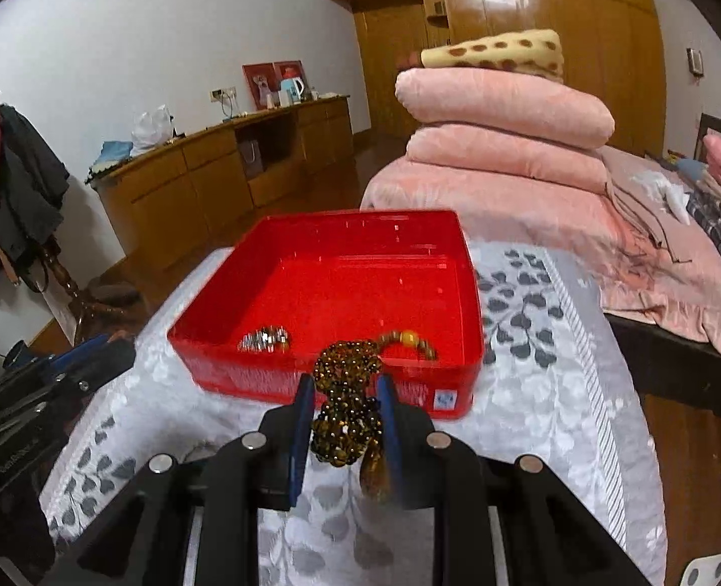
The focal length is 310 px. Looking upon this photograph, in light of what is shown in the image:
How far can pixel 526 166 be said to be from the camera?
2.386 ft

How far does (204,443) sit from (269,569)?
0.392 feet

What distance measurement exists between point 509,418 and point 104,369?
267 mm

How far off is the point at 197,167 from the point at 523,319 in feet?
5.607

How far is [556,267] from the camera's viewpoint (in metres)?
0.343

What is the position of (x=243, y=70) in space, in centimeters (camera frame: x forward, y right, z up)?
(190.0, -91.0, 182.1)

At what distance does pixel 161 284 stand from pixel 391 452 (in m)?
1.749

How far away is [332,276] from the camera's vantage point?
15.02 inches

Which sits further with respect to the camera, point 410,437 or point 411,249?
point 411,249

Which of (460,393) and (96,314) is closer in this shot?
(460,393)

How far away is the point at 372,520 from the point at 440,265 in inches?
11.46

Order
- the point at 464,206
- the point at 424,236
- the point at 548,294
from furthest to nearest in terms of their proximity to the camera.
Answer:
the point at 464,206
the point at 424,236
the point at 548,294

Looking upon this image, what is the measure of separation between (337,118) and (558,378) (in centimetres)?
272.2

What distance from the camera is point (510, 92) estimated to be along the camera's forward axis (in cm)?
62.5

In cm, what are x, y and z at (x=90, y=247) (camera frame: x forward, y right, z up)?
(129.7, -158.7, 29.5)

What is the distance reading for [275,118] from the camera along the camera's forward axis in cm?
200.3

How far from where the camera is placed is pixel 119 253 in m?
1.493

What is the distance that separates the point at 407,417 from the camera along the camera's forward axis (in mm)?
89

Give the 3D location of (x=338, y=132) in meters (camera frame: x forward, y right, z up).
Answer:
(2.471, -0.179, 1.423)

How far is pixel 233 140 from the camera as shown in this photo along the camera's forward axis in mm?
1582

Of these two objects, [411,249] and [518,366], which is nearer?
[518,366]

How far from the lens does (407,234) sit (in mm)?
372

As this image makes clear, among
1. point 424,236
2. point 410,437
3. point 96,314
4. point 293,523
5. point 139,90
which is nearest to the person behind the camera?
point 410,437
